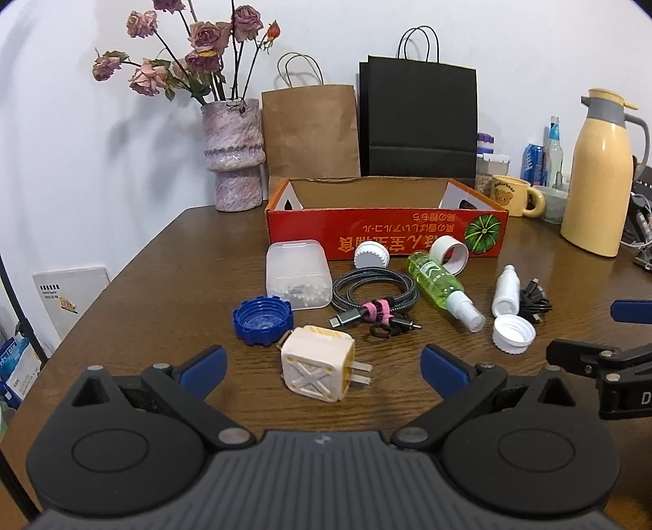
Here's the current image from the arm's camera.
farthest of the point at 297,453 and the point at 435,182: point at 435,182
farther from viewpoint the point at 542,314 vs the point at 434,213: point at 434,213
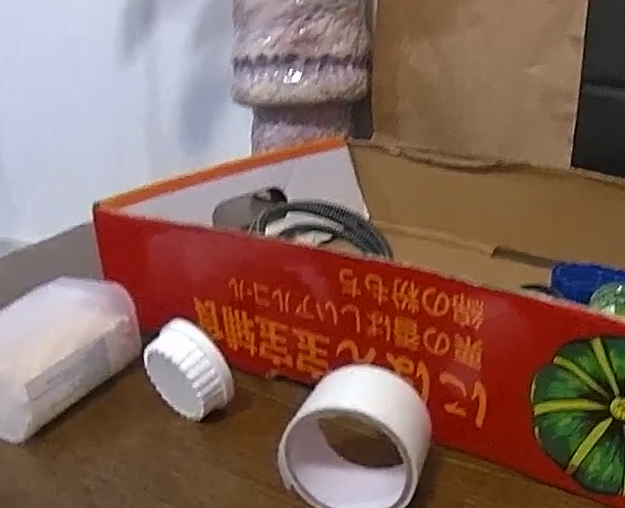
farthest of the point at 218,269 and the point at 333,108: point at 333,108
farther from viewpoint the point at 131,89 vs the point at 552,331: point at 131,89
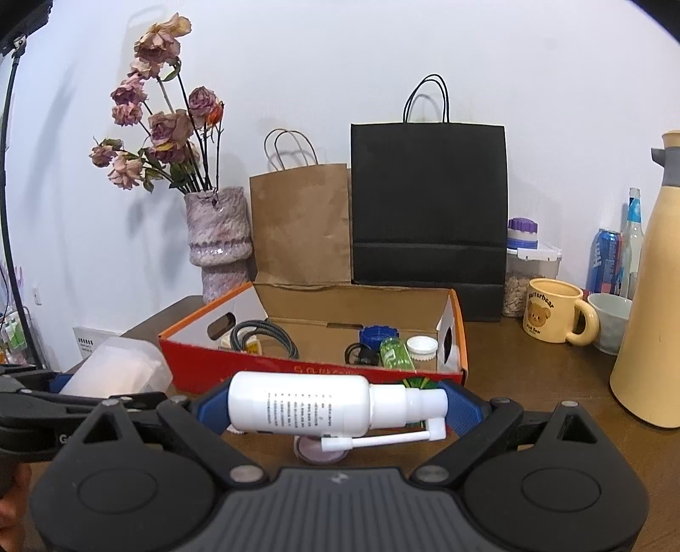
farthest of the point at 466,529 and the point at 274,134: point at 274,134
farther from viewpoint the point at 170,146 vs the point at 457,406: point at 170,146
